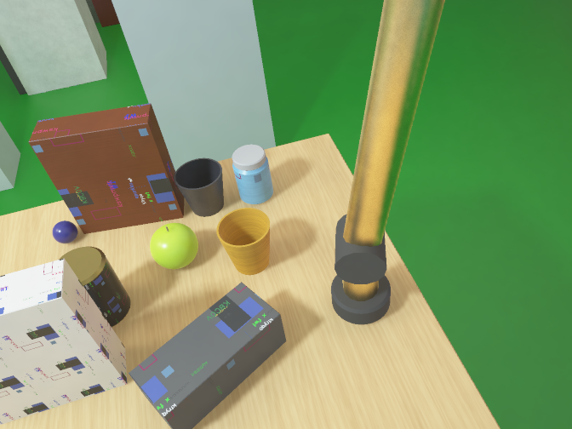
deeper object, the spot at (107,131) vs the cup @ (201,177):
The cup @ (201,177).
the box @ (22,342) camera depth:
0.553 metres.
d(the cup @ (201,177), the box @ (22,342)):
0.420 metres.
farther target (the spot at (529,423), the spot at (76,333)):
The spot at (529,423).
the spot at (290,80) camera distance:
2.851 metres.
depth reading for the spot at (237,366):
0.616 metres.
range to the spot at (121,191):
0.822 metres.
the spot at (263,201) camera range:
0.874 metres.
